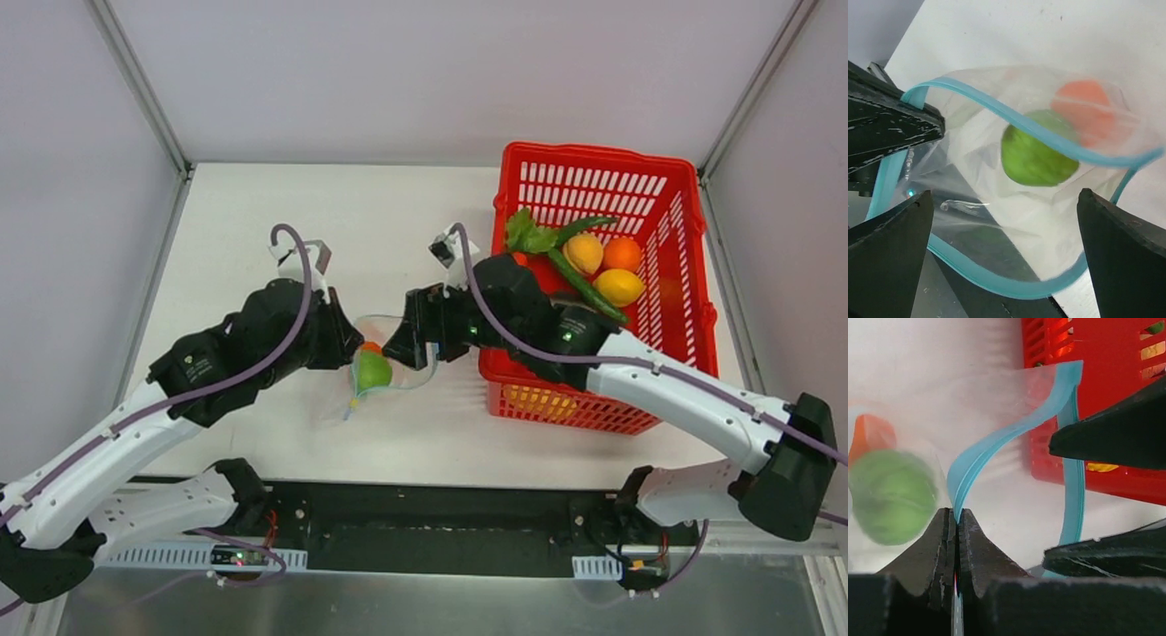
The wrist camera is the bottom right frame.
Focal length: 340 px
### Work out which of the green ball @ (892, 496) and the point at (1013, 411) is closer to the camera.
The green ball @ (892, 496).

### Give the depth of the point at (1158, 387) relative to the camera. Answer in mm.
187 mm.

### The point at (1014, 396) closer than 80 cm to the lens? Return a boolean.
True

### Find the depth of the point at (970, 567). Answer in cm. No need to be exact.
8 cm.

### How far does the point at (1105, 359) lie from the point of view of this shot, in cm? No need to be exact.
31 cm.

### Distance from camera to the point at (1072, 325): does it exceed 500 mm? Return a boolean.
False

